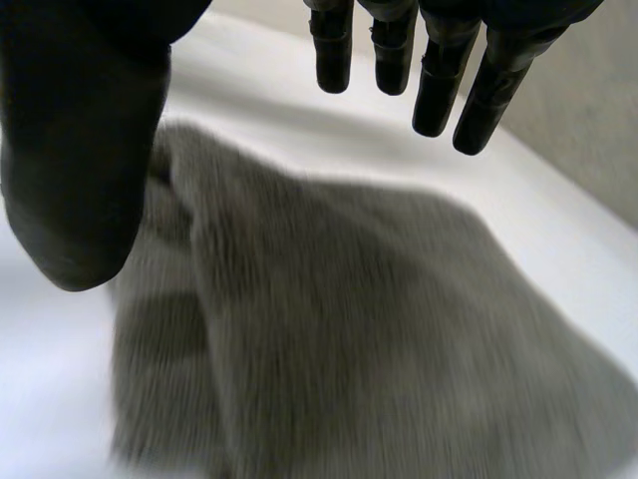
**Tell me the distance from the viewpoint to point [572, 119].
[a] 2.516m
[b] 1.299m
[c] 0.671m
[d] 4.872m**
[c]

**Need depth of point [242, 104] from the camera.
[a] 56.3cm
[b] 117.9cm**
[a]

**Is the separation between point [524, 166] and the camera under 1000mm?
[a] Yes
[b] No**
[a]

